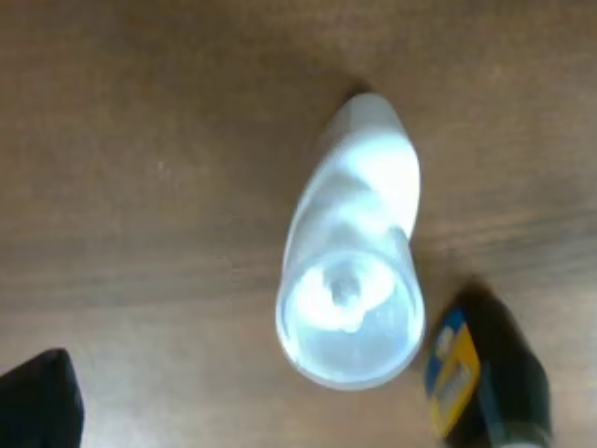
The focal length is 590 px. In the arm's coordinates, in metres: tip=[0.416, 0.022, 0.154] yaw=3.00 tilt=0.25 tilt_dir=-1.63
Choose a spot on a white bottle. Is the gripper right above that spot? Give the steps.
White bottle: pixel (349, 307)
Going straight down, the gripper lands at: (355, 321)
Offset right in the image ≈ -0.001 m
Offset up in the image ≈ 0.003 m
Image right, in the arm's axes = (cos(yaw), sin(yaw)) = (cos(3.00), sin(3.00)) = (-0.990, 0.141)
Image up, in the arm's axes = (-sin(yaw), cos(yaw)) = (-0.141, -0.990)
Move = offset right × image right + offset up × image up = -0.001 × (-0.990, 0.141) + 0.003 × (-0.141, -0.990) = (0.001, -0.003) m
New position = tip + move = (0.416, 0.022) + (0.001, -0.003) = (0.417, 0.019) m
Length of the move = √(0.001² + (-0.003)²) = 0.003 m
Lined up (within 0.02 m)? 0.003 < 0.02, so yes
